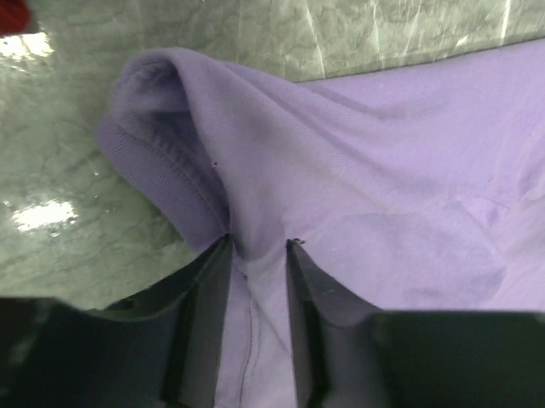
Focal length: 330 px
Laterally, the purple cloth at [405, 172] lies away from the gripper tips by 8 centimeters right.
The forward distance from the fingertips along the approach axis to the purple cloth at [405, 172] is 6 centimeters.
